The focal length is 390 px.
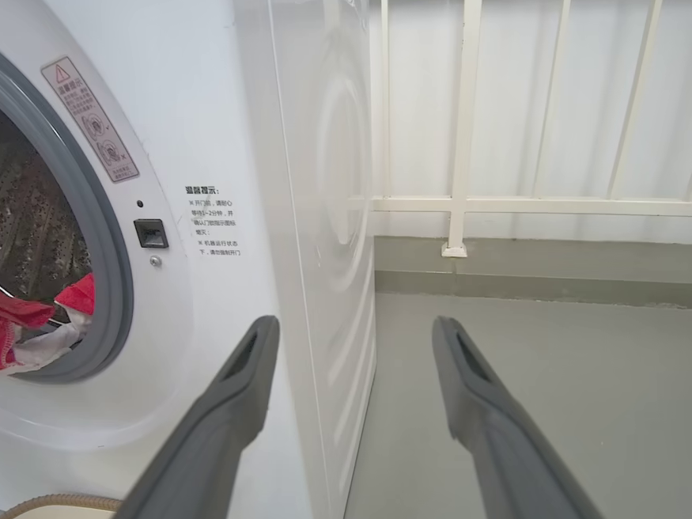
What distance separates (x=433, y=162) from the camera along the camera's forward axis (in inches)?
41.37

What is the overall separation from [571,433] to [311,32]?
0.677m

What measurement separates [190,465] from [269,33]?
0.228 meters

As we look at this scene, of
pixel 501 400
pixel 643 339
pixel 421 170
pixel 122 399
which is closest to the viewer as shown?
pixel 501 400

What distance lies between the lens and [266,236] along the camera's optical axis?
0.238 m

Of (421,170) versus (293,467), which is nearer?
(293,467)

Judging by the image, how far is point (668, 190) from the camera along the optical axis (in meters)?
0.992

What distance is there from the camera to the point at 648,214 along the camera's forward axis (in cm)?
96.4

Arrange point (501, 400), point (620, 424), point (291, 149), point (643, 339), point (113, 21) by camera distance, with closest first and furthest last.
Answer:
1. point (501, 400)
2. point (113, 21)
3. point (291, 149)
4. point (620, 424)
5. point (643, 339)

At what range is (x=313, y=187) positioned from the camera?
31.3 cm

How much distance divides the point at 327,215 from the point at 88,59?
0.204m

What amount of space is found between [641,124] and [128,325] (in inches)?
46.21

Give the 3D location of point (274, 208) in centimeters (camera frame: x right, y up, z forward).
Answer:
(-4.6, 3.2, 24.4)

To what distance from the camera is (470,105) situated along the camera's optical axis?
92.3 centimetres

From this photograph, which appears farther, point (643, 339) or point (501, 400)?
point (643, 339)

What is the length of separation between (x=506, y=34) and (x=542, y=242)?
1.855ft

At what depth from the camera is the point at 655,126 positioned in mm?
940

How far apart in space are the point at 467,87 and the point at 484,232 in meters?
0.432

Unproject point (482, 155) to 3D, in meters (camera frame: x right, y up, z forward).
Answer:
(0.368, 0.282, 1.048)

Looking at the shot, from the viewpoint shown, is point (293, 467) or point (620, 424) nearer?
point (293, 467)

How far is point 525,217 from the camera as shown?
1.111 meters

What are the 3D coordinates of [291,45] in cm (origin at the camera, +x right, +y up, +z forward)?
(-3.6, 14.0, 25.0)

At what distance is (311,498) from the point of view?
0.346m
